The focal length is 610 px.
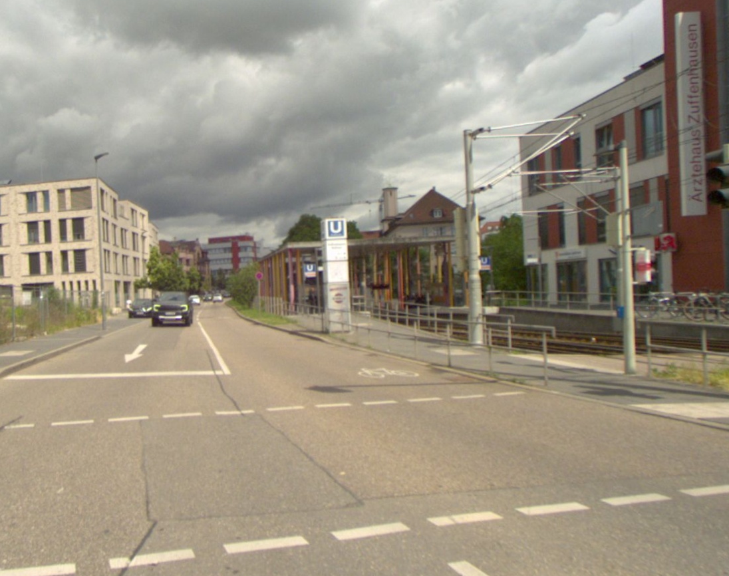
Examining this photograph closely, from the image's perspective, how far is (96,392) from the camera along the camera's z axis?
32.4ft

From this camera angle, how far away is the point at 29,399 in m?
8.85

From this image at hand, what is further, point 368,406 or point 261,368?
point 261,368

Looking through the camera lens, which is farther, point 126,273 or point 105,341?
point 126,273

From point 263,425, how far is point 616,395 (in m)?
5.60

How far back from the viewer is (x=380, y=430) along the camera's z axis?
760 centimetres

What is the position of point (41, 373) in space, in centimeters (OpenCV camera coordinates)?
(-714, 189, 1201)

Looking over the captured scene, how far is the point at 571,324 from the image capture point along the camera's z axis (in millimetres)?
30731

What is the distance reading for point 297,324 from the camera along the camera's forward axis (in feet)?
92.4

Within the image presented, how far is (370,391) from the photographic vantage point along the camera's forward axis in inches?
421

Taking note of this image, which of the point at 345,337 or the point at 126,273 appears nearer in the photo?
the point at 345,337

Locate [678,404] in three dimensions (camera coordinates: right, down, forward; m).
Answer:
(4.07, 1.62, 9.81)

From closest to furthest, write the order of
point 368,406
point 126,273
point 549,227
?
point 368,406, point 549,227, point 126,273

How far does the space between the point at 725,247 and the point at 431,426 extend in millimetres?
27084

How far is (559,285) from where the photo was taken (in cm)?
4561

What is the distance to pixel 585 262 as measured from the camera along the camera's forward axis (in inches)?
1687

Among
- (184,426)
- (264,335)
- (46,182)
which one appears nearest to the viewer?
(184,426)

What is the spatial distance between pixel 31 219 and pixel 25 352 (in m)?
51.7

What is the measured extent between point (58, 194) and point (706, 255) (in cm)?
5500

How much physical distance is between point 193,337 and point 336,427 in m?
15.9

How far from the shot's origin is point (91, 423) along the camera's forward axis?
739 centimetres

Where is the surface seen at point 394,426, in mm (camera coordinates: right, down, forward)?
(255, 1726, 7858)

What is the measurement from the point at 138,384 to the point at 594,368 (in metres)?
9.54
